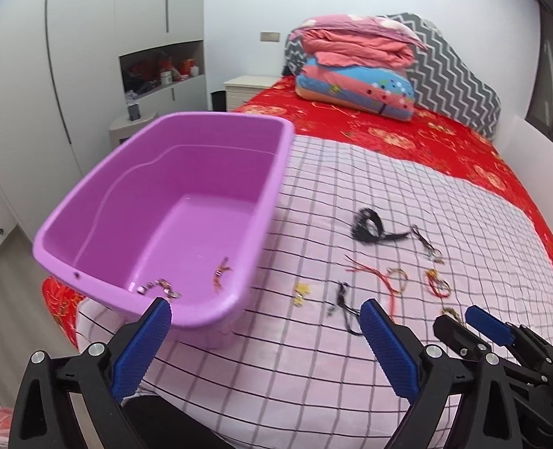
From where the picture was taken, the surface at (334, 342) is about 30.0 cm away.
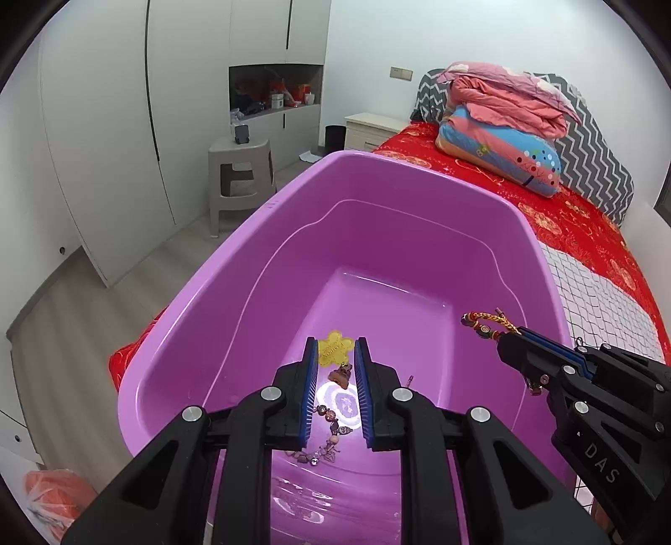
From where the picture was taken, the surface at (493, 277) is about 27.0 cm away.
